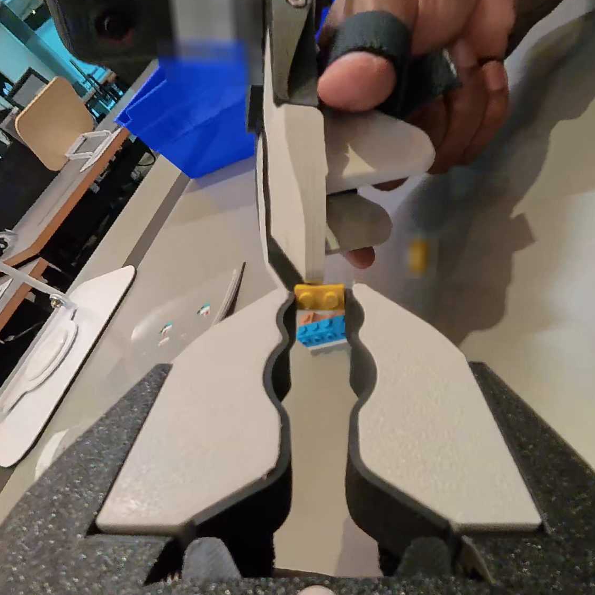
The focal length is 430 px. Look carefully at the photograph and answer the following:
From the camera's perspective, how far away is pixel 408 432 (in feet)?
0.247

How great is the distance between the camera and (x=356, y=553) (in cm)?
15.0

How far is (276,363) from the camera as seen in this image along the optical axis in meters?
0.096

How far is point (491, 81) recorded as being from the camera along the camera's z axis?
191mm

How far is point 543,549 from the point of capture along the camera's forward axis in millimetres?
56

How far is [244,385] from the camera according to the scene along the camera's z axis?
0.290 ft

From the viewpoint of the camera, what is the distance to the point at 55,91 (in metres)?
1.847

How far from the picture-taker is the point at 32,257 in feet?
5.550

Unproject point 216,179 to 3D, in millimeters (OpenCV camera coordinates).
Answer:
(-89, -132, 502)

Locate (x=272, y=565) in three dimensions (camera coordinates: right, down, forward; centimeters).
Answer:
(-1.0, 10.9, 16.8)

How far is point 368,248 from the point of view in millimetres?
195

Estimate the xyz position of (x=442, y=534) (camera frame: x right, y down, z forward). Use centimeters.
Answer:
(2.2, 3.5, 6.0)
